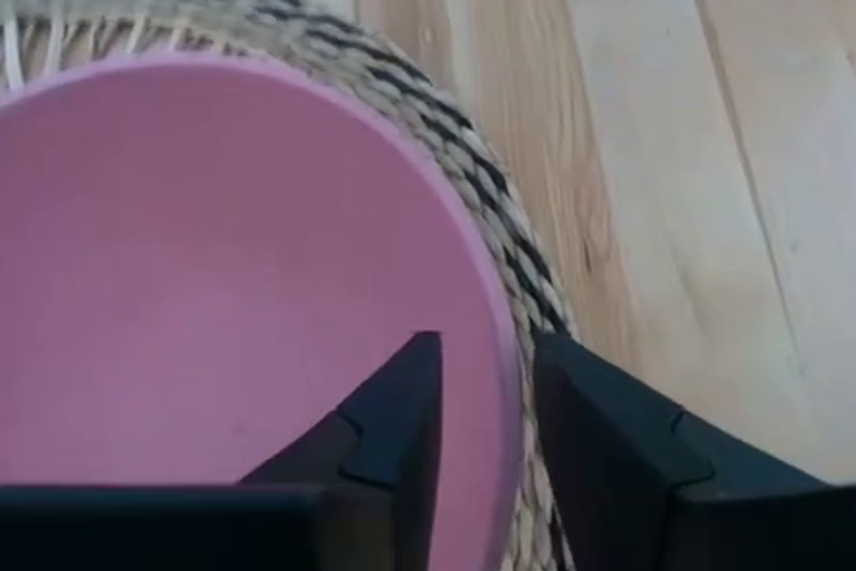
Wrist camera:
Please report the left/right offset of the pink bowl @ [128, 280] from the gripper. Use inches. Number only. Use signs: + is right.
-3.7
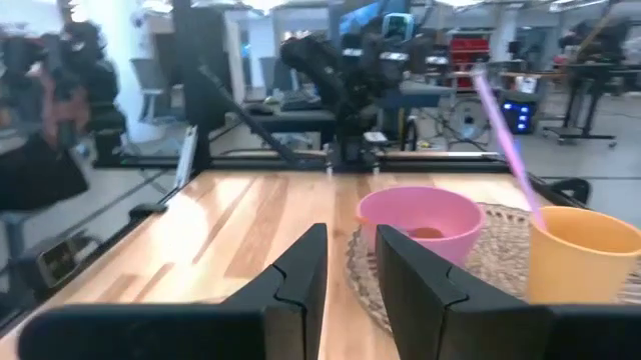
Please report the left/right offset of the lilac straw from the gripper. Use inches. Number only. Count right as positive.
6.2
